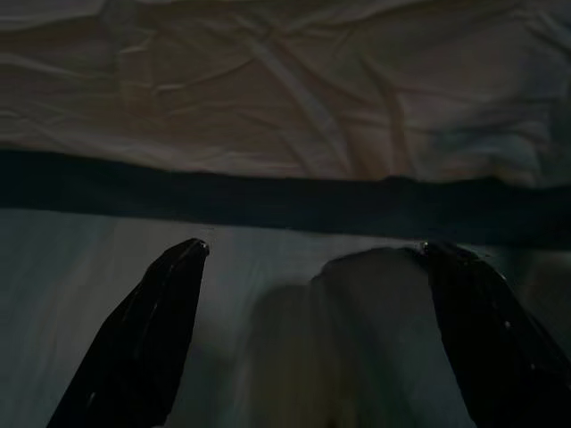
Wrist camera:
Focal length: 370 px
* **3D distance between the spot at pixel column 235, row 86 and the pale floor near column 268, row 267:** 30.3 centimetres
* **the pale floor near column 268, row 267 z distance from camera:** 49.9 centimetres
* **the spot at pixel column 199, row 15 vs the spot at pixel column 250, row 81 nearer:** The spot at pixel column 199, row 15
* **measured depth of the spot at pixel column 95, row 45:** 22.7 centimetres
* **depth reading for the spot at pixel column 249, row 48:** 21.6 centimetres
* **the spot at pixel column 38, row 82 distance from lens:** 25.9 centimetres
